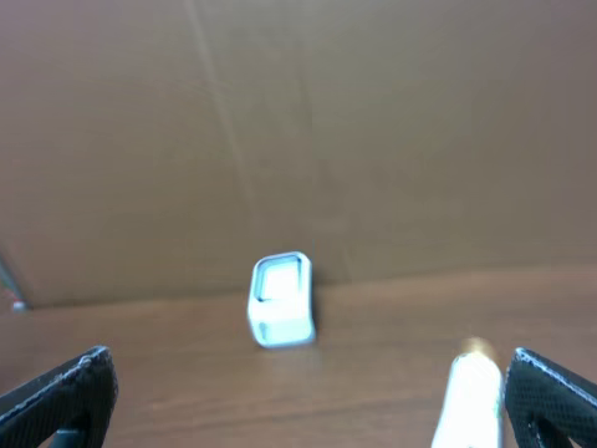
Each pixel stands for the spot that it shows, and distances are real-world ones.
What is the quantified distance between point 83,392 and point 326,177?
587mm

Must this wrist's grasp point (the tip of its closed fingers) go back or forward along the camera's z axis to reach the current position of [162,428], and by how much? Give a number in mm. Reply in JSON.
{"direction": "forward", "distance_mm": 412}

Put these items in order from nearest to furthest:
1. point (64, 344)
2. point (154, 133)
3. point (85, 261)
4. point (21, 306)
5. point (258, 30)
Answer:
point (258, 30) < point (154, 133) < point (64, 344) < point (85, 261) < point (21, 306)

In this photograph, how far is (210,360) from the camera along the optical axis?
0.613 m

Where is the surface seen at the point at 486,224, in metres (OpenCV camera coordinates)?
(0.292, 0.001, 0.616)

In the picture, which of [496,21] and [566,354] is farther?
[496,21]

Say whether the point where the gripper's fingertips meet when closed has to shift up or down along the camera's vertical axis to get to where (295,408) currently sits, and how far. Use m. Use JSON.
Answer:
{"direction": "down", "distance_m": 0.186}

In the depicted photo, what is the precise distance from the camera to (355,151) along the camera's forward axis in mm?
622

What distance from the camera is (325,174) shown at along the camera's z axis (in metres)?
0.652

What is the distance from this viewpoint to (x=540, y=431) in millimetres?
81

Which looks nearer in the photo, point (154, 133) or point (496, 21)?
point (496, 21)

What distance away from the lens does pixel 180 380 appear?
588 mm

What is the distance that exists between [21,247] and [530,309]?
1.007 m

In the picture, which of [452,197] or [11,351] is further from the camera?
[11,351]

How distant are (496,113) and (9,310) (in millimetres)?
1161

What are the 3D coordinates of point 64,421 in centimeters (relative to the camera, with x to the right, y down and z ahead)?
(-4.5, 3.8, 7.8)

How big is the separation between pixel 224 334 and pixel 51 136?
49.6 cm

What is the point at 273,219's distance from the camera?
2.333 feet

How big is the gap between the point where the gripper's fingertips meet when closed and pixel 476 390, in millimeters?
351

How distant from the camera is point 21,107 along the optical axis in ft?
2.476

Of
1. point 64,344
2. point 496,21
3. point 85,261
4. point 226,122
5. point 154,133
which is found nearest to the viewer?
point 496,21

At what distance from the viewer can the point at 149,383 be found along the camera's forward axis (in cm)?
59.8

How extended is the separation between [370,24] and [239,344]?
1.653 ft

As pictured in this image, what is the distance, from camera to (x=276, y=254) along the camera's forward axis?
73.8cm

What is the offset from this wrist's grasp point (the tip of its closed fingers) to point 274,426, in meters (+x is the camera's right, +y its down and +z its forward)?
(-0.030, 0.198, 0.370)

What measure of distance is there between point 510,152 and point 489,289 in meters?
0.201

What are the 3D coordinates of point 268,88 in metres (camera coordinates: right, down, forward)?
(-0.046, -0.207, 0.618)
